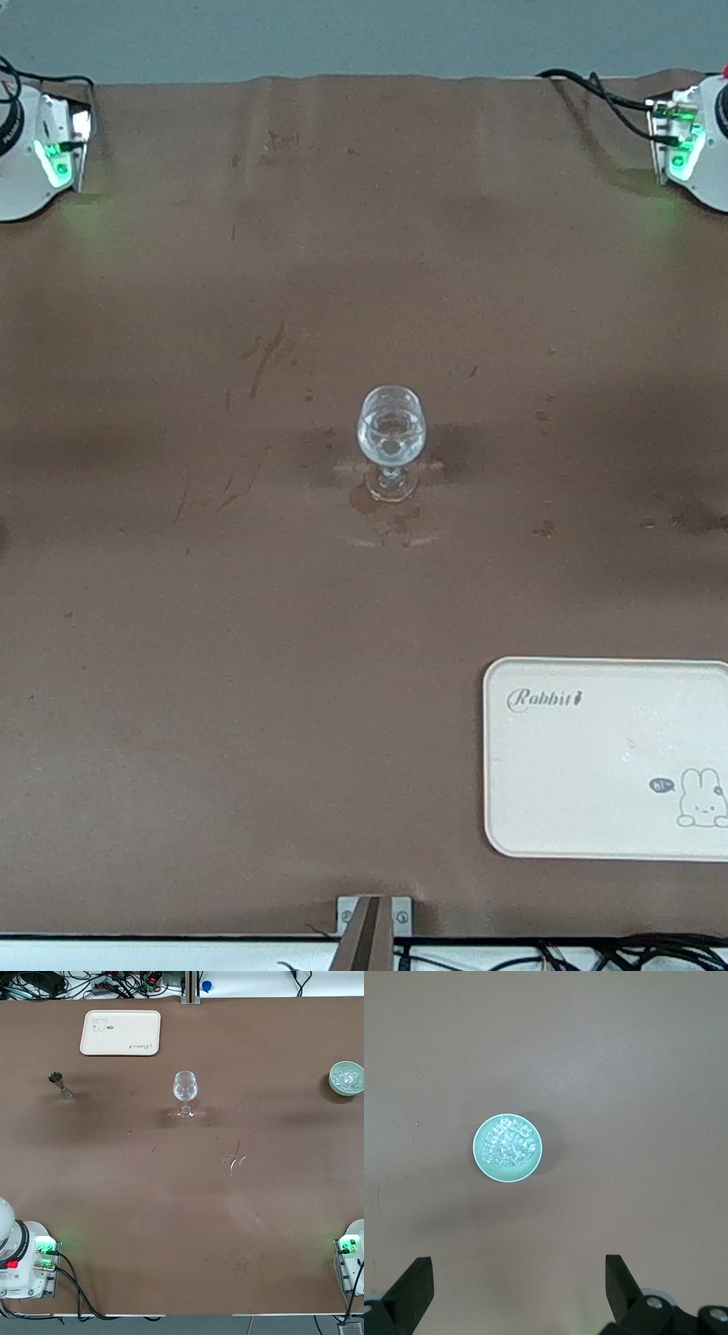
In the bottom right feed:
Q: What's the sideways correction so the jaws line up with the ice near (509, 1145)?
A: 4.4 centimeters to the left
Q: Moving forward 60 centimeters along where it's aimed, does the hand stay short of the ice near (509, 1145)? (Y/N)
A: N
